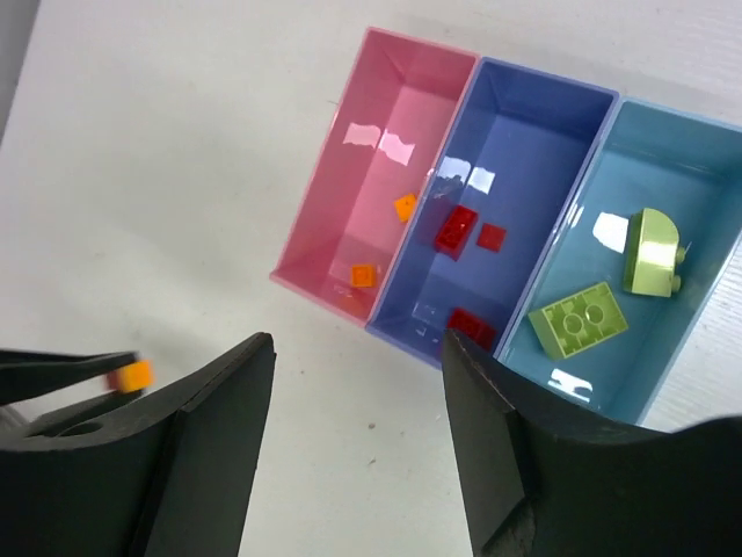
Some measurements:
How far in front of the tool tip does the blue bin at x=522, y=144 sit along the approach axis, ignoring sideways offset? In inches, please. Number only.
7.3

tcp to the small orange plastic brick at x=362, y=273 along the approach axis, how far
In inches, please. Number only.
5.6

how much left or right till im lined up with the blue bin at x=522, y=144
In inches, please. Number only. Count right as positive.
+4.2

Along the approach direction, how far is the small red lego at x=452, y=237 past the fingertips? In inches, please. Number only.
5.5

How much further along its pointing direction must the tool tip go to reach the level of the small red plastic brick at x=490, y=238? In inches, please. Number only.
5.5

Left or right: where is the small red plastic brick at x=490, y=238 relative to the jaws?
right

